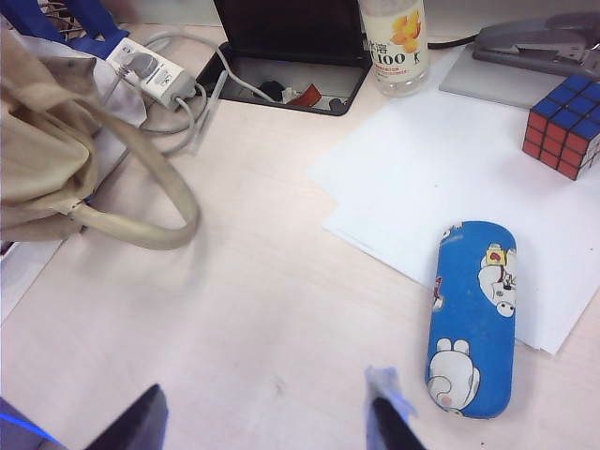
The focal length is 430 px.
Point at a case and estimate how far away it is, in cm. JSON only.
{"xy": [472, 333], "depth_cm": 32.6}
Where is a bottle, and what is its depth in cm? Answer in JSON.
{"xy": [395, 22], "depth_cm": 44.1}
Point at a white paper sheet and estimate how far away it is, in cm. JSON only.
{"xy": [436, 161], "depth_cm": 45.8}
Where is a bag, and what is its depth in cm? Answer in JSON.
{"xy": [51, 121], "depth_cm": 45.0}
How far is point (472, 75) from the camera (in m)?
0.503
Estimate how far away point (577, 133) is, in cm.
36.1
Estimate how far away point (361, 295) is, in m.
0.405
